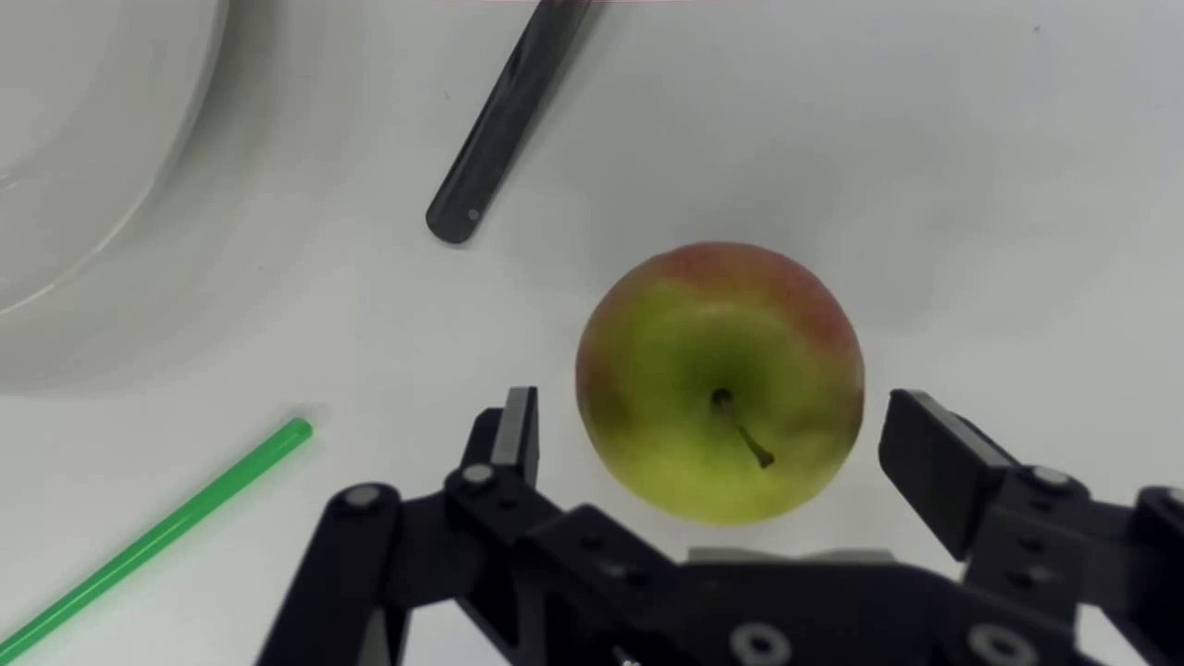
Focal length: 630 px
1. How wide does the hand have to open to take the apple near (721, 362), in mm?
64 millimetres or so.
